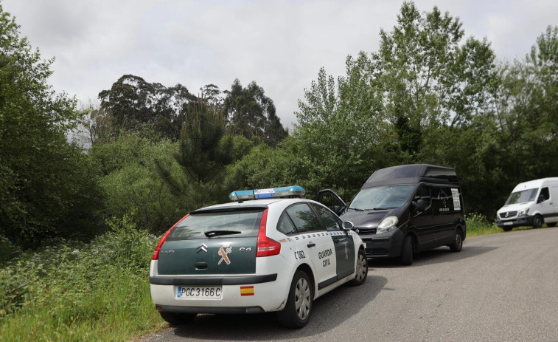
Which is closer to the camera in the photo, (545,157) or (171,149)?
(171,149)

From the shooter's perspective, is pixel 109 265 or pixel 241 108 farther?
pixel 241 108

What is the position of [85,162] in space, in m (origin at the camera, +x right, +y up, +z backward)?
(-9.07, 0.41, -20.47)

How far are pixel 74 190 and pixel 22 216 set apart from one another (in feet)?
10.5

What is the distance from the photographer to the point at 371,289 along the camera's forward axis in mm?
7340

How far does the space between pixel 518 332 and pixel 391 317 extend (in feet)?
4.63

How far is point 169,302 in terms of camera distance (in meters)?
5.08

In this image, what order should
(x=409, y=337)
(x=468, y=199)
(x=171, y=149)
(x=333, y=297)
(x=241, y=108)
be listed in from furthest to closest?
(x=241, y=108), (x=468, y=199), (x=171, y=149), (x=333, y=297), (x=409, y=337)

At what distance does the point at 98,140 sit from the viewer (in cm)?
4762

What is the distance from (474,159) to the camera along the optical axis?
104ft

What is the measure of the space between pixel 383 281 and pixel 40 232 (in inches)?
680

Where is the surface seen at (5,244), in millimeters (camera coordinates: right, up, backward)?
(-9993, -2694, -15992)

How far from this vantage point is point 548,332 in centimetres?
475

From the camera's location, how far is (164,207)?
24.3 metres

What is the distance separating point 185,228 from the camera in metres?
5.47

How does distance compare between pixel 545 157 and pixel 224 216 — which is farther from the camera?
pixel 545 157

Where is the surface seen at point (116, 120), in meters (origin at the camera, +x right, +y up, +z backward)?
(-20.39, 6.27, -54.78)

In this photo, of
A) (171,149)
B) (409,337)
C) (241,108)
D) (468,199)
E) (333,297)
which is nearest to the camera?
(409,337)

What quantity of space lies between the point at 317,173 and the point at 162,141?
23.7 metres

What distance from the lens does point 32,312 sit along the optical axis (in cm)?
520

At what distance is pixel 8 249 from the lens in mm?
15586

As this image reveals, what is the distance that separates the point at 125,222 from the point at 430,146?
2525 centimetres

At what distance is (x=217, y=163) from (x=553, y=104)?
29.5 meters
